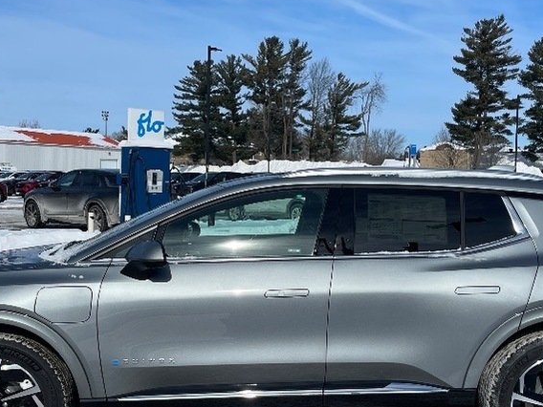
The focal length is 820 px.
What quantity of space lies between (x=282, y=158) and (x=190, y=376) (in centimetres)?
7048

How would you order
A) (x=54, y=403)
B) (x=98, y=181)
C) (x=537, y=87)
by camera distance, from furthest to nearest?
(x=537, y=87) > (x=98, y=181) > (x=54, y=403)

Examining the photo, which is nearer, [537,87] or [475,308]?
[475,308]

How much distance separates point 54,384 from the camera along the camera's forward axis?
4.34 meters

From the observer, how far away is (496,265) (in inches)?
179

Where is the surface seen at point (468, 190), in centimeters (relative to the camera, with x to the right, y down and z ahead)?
(114, -7, 477)

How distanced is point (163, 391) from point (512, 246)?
209cm

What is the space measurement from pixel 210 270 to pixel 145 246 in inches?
14.8

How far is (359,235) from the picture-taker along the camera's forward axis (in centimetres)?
459

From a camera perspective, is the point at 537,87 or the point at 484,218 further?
the point at 537,87

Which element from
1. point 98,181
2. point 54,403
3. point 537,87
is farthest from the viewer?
point 537,87

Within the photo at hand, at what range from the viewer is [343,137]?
74610 mm

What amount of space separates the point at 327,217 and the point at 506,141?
63.9 m

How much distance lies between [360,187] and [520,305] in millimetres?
1082

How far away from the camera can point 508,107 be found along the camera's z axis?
64643mm

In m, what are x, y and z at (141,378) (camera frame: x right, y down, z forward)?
(-0.69, 0.93, 4.36)

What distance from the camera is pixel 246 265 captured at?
4.46m

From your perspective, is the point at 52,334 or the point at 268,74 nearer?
the point at 52,334

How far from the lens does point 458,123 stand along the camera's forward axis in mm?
65647

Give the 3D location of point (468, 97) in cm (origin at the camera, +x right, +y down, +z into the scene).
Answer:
(1554, -831, 6518)

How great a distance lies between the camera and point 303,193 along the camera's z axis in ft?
15.5

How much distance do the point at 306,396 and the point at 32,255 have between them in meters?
1.86

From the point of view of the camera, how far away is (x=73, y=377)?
440 centimetres
